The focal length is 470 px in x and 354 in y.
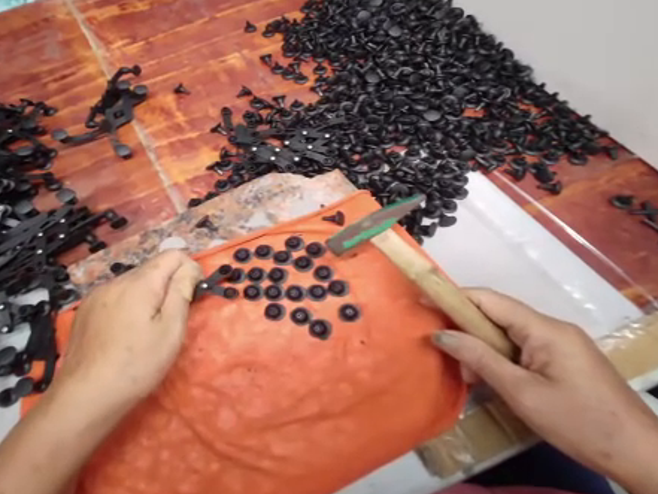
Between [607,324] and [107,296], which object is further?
[607,324]

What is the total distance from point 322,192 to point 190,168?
141 millimetres

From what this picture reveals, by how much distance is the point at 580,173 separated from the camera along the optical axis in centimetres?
43.4

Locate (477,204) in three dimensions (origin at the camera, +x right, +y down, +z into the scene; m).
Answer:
(0.126, -0.051, 0.424)

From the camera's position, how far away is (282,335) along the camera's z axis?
0.379 m

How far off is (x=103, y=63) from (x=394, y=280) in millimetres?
459

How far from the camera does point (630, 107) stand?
1.294ft

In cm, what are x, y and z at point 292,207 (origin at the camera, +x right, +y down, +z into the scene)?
(-3.1, -4.5, 40.6)

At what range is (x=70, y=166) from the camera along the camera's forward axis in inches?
17.83

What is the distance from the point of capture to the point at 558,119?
441 mm

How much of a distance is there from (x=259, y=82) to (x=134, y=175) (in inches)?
7.43

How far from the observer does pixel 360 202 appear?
1.315 feet

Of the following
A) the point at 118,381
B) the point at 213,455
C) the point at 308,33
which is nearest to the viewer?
the point at 118,381

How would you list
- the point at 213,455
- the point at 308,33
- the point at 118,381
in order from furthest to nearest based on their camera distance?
the point at 308,33 → the point at 213,455 → the point at 118,381

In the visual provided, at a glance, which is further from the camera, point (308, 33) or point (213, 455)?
point (308, 33)

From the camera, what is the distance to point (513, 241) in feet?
1.356

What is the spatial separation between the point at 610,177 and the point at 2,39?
2.428ft

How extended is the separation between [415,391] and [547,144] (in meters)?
0.288

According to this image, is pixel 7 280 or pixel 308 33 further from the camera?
pixel 308 33

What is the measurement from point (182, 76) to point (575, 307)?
1.518ft

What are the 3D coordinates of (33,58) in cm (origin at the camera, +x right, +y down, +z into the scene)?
(-37.5, -30.4, 49.3)

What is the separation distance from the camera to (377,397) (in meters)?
0.369

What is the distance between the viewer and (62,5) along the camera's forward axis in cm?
51.7
